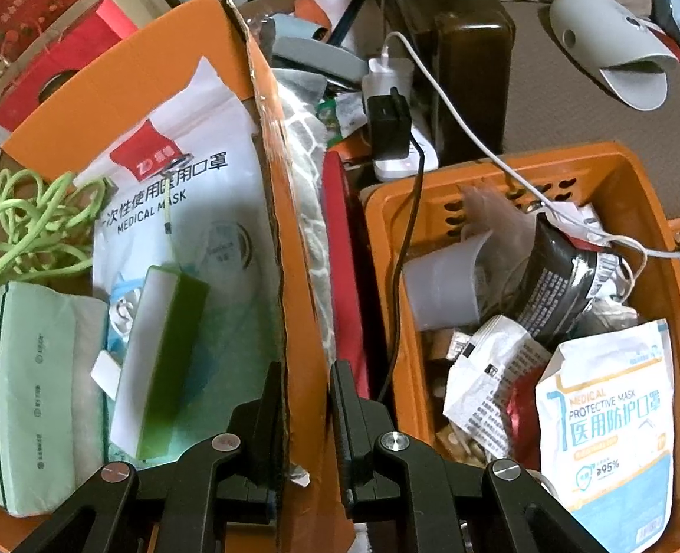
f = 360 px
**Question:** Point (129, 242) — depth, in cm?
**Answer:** It's roughly 19.1 centimeters from the lens.

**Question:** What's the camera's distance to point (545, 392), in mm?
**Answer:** It's about 173 millimeters away.

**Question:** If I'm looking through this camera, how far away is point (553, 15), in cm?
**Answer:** I'd estimate 38.2 centimeters.

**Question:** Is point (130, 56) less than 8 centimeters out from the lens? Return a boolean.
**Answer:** False

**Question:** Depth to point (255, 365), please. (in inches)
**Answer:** 6.1 inches.

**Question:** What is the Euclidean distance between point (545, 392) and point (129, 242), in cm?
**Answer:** I get 25.7 centimeters.

